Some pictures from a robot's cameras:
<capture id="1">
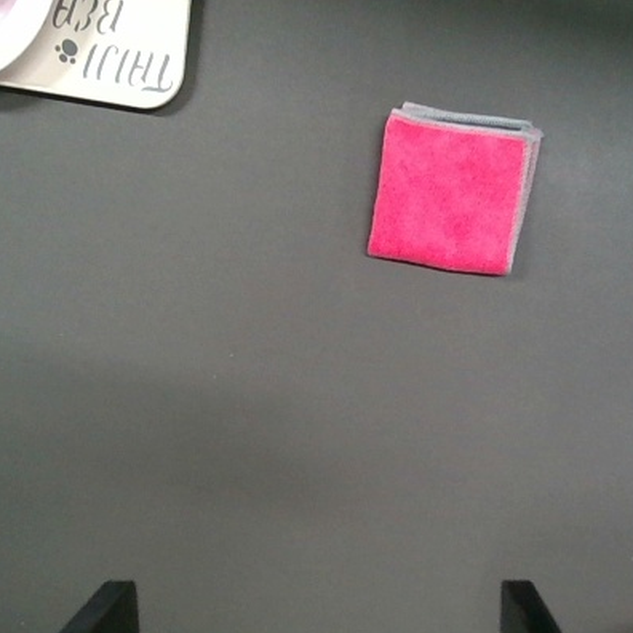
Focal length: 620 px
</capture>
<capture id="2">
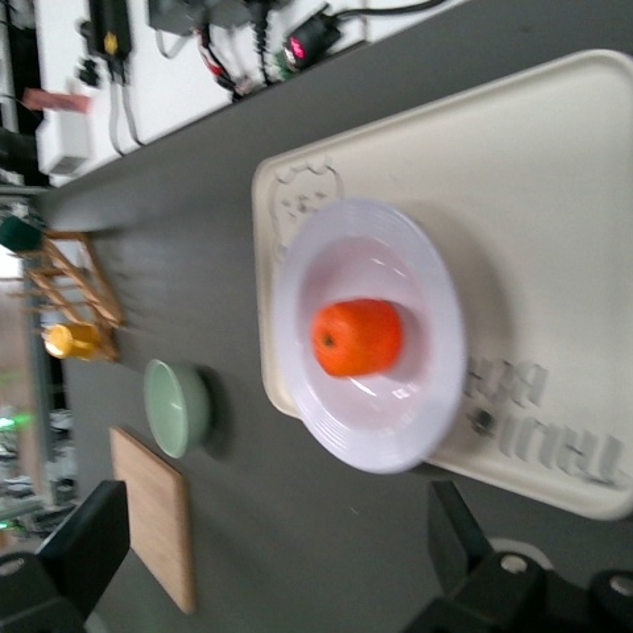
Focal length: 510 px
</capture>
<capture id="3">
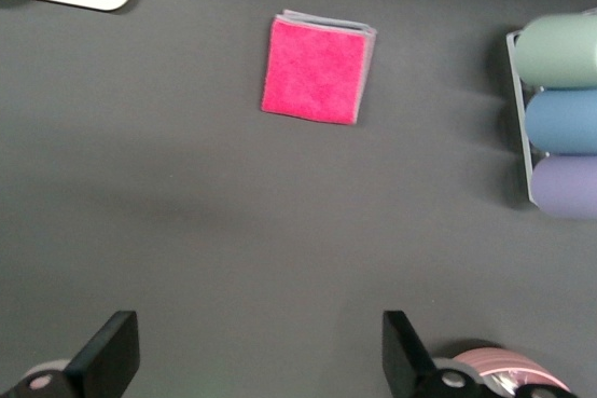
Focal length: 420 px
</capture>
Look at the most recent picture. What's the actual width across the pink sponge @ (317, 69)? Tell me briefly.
Something like 0.12 m.
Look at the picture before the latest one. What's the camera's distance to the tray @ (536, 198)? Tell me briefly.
Roughly 0.32 m.
